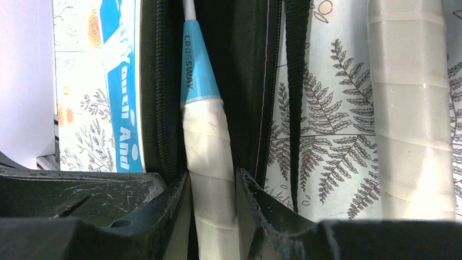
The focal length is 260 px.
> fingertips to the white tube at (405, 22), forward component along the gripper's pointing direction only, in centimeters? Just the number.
1.6
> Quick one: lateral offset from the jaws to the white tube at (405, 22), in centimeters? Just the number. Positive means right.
7.4
